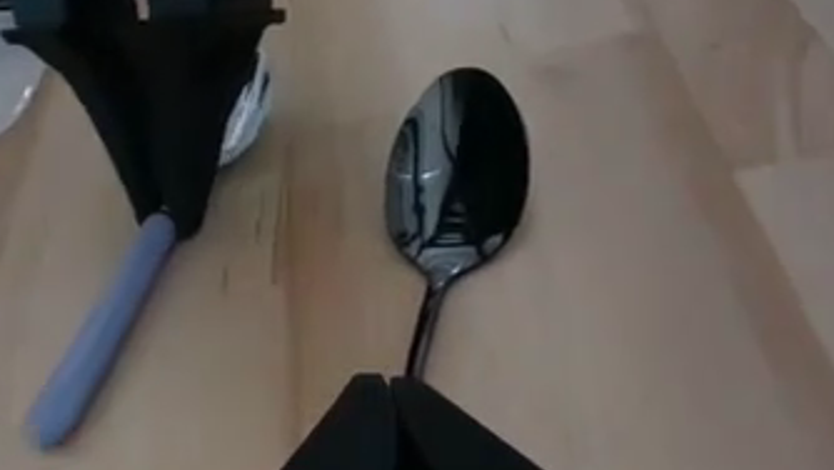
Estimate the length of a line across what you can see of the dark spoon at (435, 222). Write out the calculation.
True size ≈ 3.9 cm
Edge pixels: (385, 222), (518, 222)
Size in the image = 518 − 385 = 133 px
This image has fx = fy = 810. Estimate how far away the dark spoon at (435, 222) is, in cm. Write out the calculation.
Depth = focal length × true size ÷ size in the image = 810 × 3.9 ÷ 133 = 23.8 cm
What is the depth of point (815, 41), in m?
0.261
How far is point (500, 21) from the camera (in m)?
0.310
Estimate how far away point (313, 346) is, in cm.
23.3
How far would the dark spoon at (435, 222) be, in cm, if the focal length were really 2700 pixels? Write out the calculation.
Depth = focal length × true size ÷ size in the image = 2700 × 3.9 ÷ 133 = 79.2 cm
